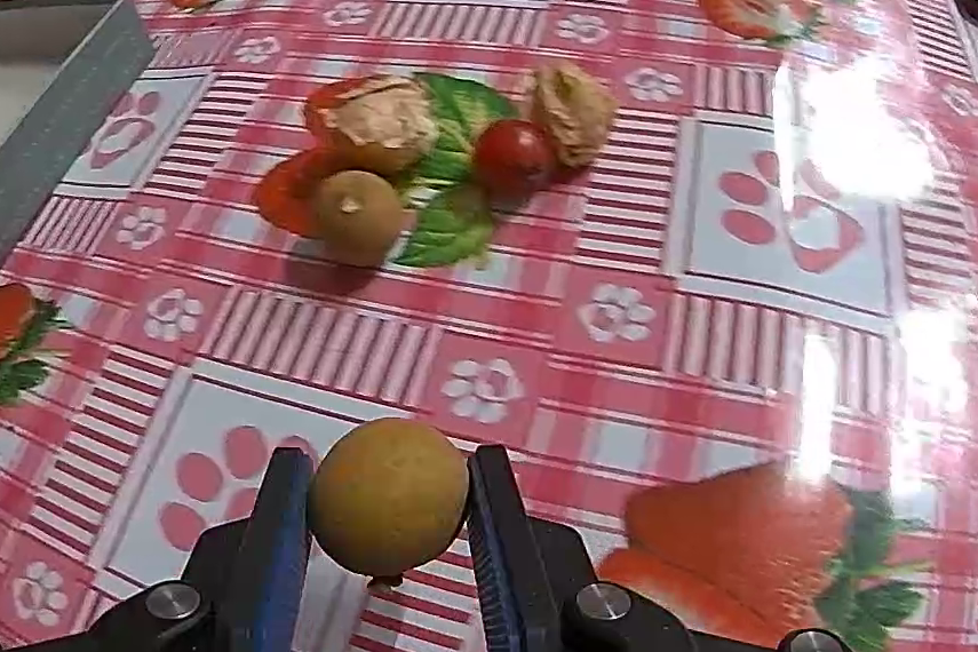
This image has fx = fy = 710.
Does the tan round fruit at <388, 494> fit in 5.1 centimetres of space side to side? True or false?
True
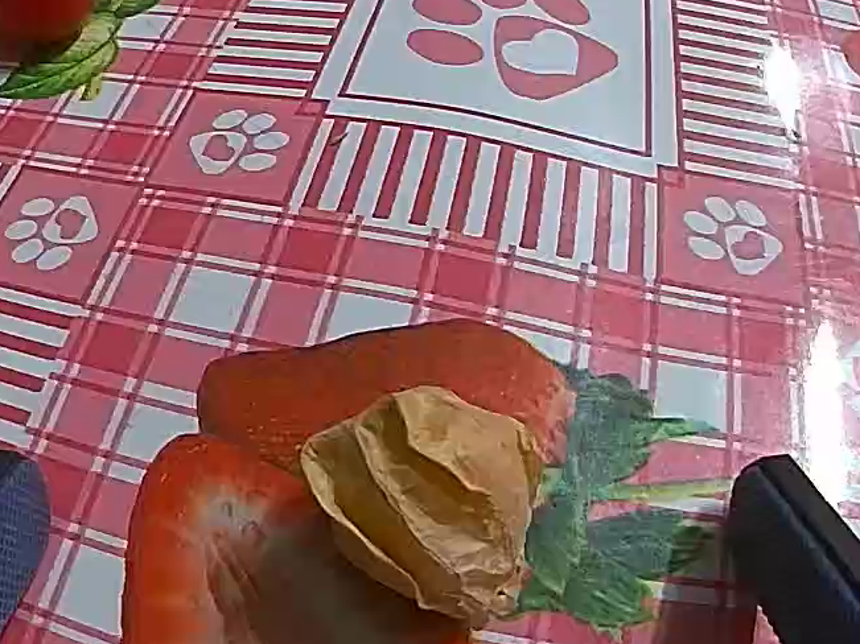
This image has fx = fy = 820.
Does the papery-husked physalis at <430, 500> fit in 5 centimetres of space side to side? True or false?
True
